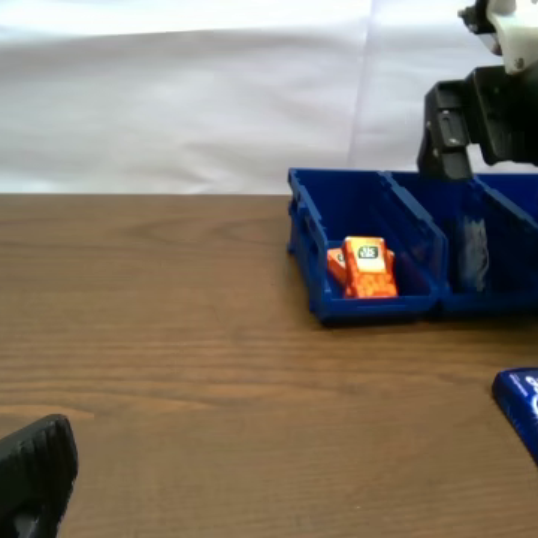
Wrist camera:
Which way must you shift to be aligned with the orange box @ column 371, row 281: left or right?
Right for the orange box @ column 371, row 281.

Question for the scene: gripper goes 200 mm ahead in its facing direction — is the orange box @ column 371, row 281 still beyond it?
yep

